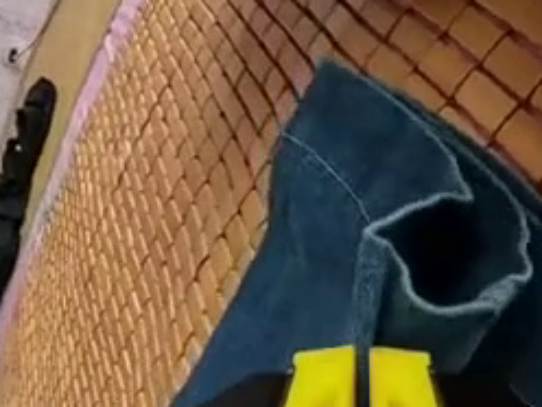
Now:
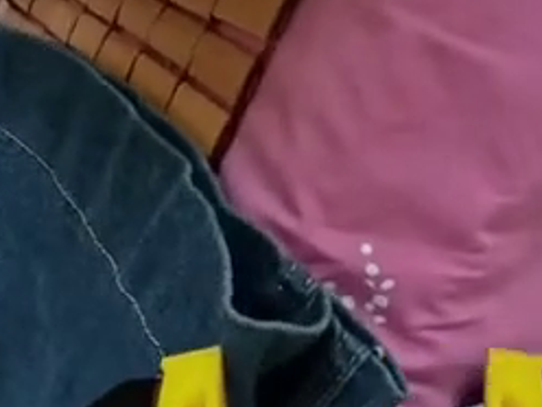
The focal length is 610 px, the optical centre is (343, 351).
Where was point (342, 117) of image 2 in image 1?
out of view
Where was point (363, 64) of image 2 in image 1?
out of view
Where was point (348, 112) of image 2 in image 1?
out of view
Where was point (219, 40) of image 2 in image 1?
out of view
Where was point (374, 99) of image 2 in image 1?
out of view
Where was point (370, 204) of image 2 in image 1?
out of view
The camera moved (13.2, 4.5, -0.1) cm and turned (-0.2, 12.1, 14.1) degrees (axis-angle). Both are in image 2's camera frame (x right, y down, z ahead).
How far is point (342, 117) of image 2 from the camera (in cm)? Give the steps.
Same point in image 1: out of view, so can't triangulate
Estimated depth ≈ 22.5 cm
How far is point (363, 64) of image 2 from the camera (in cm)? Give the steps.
Same point in image 1: out of view, so can't triangulate
Estimated depth ≈ 21.7 cm
